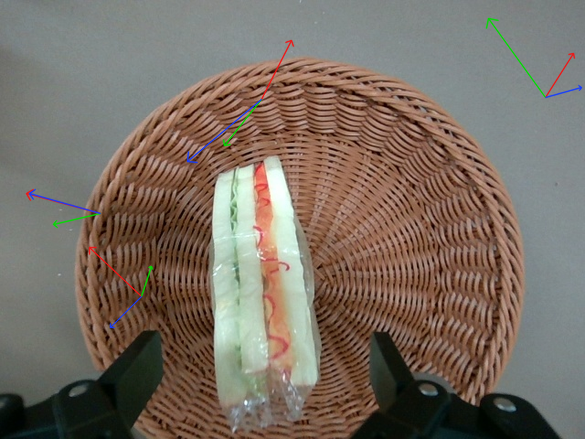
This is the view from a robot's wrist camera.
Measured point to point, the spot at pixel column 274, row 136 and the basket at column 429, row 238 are 5.5 inches apart.
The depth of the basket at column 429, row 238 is 10.6 inches.
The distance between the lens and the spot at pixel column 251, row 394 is 6.4 inches.
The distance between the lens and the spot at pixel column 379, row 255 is 10.4 inches.
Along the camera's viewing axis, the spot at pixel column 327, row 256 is 10.6 inches out.
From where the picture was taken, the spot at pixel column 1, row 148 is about 10.8 inches away.
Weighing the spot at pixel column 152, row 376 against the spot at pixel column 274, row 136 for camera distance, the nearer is the spot at pixel column 152, row 376.
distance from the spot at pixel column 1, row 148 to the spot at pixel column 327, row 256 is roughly 10.5 inches
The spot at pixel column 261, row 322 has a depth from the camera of 6.7 inches.
